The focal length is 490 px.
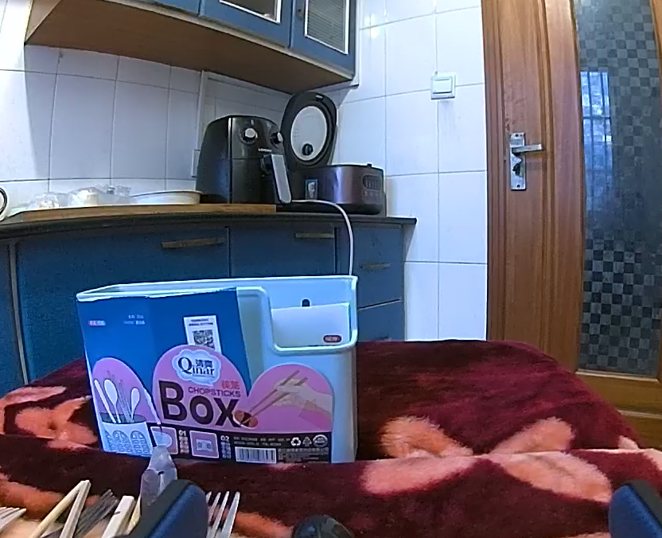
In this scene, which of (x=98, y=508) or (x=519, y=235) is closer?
(x=98, y=508)

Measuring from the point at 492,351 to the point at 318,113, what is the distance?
1.34 m

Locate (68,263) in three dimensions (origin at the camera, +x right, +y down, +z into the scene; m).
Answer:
(-0.431, -0.023, 0.717)

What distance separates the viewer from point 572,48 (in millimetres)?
1246

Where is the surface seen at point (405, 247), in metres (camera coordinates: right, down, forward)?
(0.248, -0.075, 1.628)

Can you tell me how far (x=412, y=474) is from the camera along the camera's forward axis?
252 mm

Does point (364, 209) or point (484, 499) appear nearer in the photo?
point (484, 499)

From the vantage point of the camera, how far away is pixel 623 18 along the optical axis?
1.15 metres

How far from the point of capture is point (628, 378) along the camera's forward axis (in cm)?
120.5

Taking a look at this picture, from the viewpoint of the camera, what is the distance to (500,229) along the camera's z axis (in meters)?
1.42

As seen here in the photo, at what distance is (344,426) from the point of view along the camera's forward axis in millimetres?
291

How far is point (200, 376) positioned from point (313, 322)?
9.2cm

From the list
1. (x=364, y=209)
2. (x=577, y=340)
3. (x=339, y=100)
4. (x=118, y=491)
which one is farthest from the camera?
(x=339, y=100)

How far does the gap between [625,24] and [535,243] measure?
0.77 m

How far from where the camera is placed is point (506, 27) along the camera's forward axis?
1360 millimetres

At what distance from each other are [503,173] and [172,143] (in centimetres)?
102.2

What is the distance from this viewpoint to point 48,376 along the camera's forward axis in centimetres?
48.4

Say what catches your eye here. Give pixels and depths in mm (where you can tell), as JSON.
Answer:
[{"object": "metal fork", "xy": [219, 521]}, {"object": "box", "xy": [223, 374], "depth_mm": 275}]
